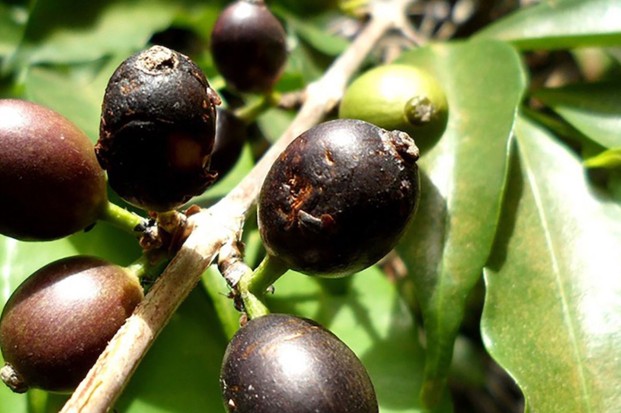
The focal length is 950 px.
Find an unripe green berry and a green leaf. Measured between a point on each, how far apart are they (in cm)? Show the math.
Unripe green berry: at (399, 102), depth ≈ 10.3 cm
Green leaf: at (459, 189), depth ≈ 10.3 cm
Offset across the image ≈ 1.1 cm
Depth offset = 10.3 - 10.3 = 0.0 cm
Distance = √(offset across the image² + depth offset²) = √(1.1² + 0.0²) = 1.1 cm
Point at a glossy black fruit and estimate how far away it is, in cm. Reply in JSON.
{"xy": [21, 169], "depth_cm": 8.3}
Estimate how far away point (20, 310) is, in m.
0.08
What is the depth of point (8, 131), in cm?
8.3
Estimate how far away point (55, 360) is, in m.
0.08
